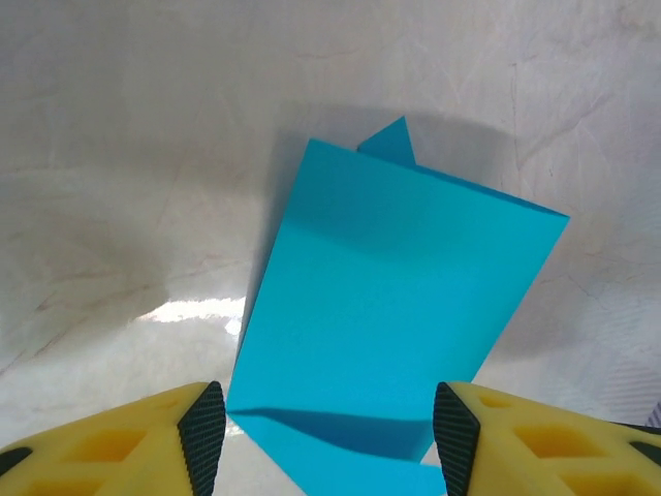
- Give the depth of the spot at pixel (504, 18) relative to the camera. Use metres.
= 0.131
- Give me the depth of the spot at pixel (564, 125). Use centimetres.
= 17.2
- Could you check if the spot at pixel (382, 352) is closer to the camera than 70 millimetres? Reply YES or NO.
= NO
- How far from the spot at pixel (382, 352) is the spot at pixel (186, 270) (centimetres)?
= 7.4
